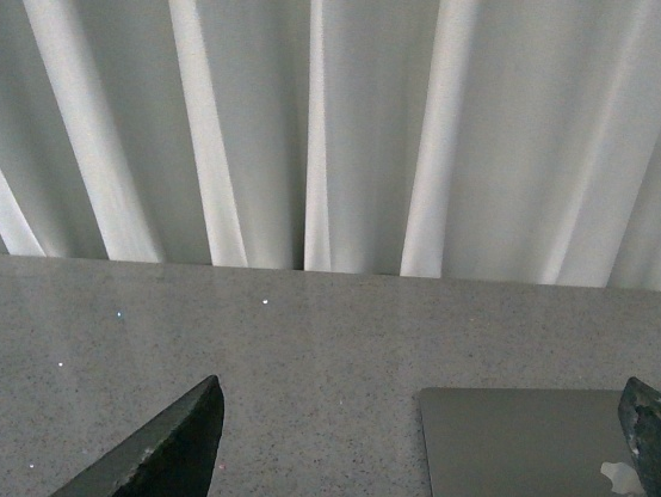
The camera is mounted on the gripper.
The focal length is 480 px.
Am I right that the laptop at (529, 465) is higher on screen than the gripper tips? No.
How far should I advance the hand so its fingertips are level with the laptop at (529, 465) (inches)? Estimated 7.4 inches.
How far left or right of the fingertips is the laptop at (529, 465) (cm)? Close to 11.9 centimetres to the right.
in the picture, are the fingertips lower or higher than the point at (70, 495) The fingertips are higher in the picture.
